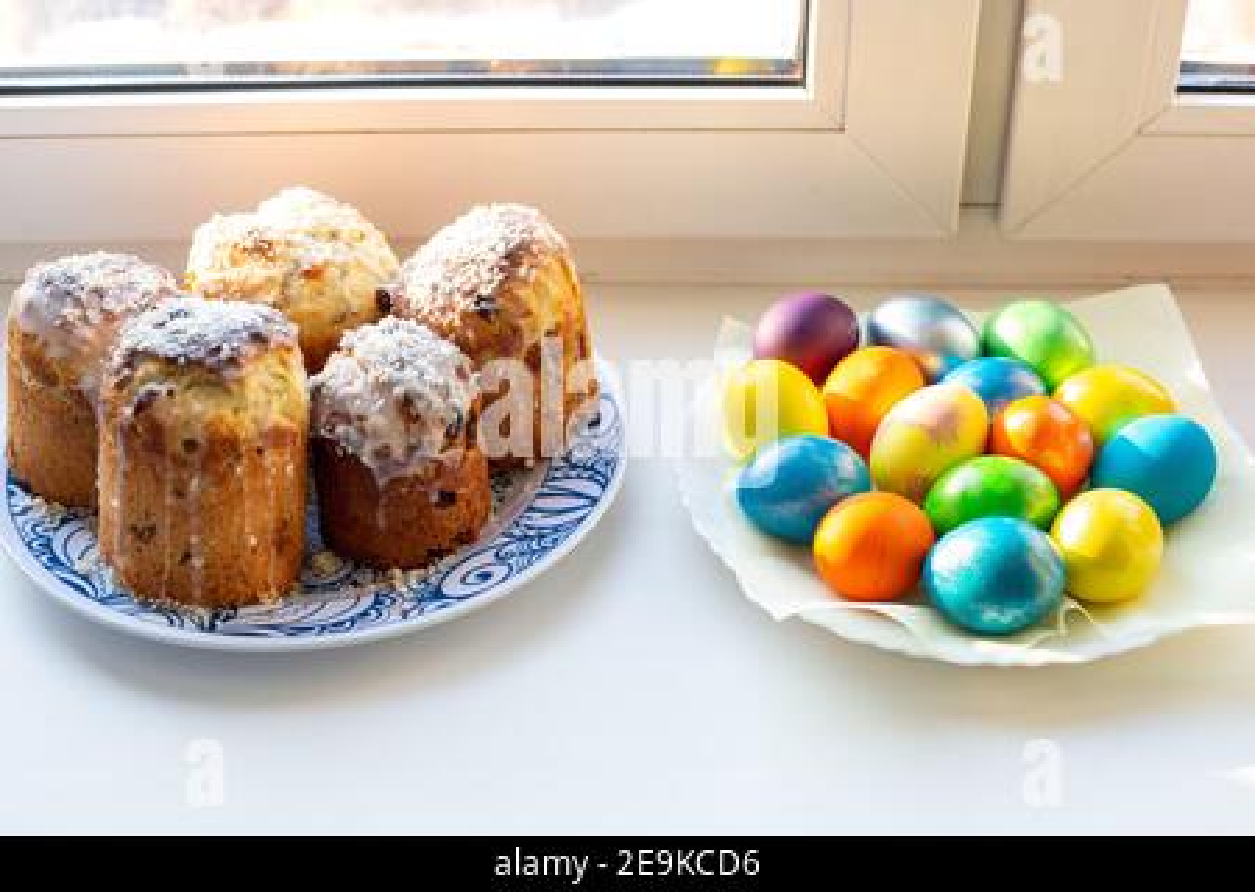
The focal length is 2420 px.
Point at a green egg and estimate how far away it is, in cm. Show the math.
Pixel: (991, 494)
Edges: (924, 500), (1058, 491)
Size in pixels = √((1058 − 924)² + (500 − 491)²) = 134 px
Real size ≈ 5.4 cm
Depth = focal length × real size ÷ size in pixels = 2420 × 5.4 ÷ 134 = 97.5 cm
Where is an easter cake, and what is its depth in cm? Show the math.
Pixel: (204, 455)
Edges: (202, 606), (207, 302)
Size in pixels = √((207 − 202)² + (606 − 302)²) = 304 px
Real size ≈ 11.8 cm
Depth = focal length × real size ÷ size in pixels = 2420 × 11.8 ÷ 304 = 93.9 cm
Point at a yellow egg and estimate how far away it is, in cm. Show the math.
Pixel: (1108, 544)
Edges: (1097, 491), (1122, 600)
Size in pixels = √((1122 − 1097)² + (600 − 491)²) = 112 px
Real size ≈ 4.3 cm
Depth = focal length × real size ÷ size in pixels = 2420 × 4.3 ÷ 112 = 92.9 cm
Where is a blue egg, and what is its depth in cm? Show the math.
Pixel: (994, 575)
Edges: (924, 575), (1066, 578)
Size in pixels = √((1066 − 924)² + (578 − 575)²) = 142 px
Real size ≈ 5.5 cm
Depth = focal length × real size ÷ size in pixels = 2420 × 5.5 ÷ 142 = 93.7 cm
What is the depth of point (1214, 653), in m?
0.962
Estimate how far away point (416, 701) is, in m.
0.952
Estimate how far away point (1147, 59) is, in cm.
114.3
